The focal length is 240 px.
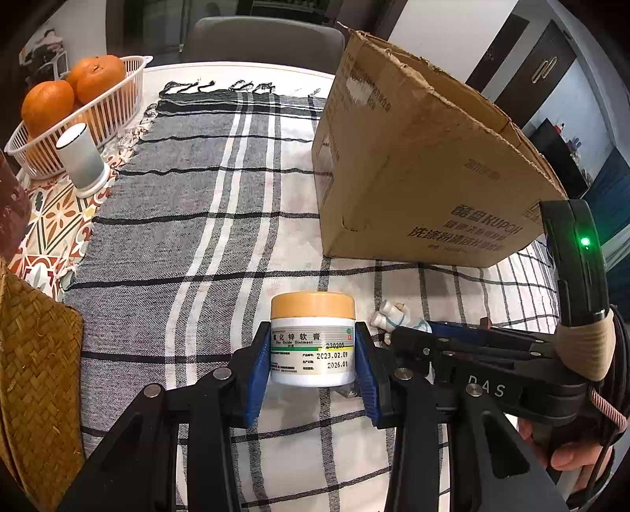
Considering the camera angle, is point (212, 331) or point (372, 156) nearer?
point (372, 156)

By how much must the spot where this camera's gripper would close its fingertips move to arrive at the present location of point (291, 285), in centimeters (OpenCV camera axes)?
(-1.5, -2.1, 5.3)

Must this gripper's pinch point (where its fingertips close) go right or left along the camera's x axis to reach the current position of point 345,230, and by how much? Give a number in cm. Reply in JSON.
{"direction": "right", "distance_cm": 2.2}

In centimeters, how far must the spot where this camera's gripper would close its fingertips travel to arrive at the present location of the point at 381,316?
7.4

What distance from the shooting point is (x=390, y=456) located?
0.141m

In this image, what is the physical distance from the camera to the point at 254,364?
0.275 ft

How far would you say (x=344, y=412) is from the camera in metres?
0.152

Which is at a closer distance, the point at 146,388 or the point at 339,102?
the point at 146,388

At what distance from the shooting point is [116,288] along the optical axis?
0.468 feet

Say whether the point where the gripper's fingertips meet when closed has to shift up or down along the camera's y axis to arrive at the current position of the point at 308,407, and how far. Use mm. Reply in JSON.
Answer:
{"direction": "down", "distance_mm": 62}

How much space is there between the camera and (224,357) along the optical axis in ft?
0.489

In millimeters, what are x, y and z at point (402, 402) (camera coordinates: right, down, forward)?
(29, 44, 66)

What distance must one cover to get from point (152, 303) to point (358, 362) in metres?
0.148

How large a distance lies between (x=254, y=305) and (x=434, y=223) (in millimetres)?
142

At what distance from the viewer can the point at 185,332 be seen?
14.8 cm

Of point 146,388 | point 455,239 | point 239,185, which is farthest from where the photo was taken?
point 239,185

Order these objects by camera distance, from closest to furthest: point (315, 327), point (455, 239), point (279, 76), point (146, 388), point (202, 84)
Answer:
point (146, 388) < point (315, 327) < point (455, 239) < point (202, 84) < point (279, 76)

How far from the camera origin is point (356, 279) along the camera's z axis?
20.1 centimetres

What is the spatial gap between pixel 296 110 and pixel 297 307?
12.35 inches

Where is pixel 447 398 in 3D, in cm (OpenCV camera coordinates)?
(4.7, 4.5, 6.6)

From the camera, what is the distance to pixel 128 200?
0.569ft

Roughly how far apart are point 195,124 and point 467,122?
291 millimetres

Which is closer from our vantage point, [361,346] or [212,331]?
[361,346]

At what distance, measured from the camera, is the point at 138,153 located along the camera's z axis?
0.198 meters

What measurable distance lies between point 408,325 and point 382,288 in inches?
1.59

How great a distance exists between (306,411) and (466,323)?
18.4 cm

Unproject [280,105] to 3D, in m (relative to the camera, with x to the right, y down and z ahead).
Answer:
(-0.046, -0.238, 0.295)
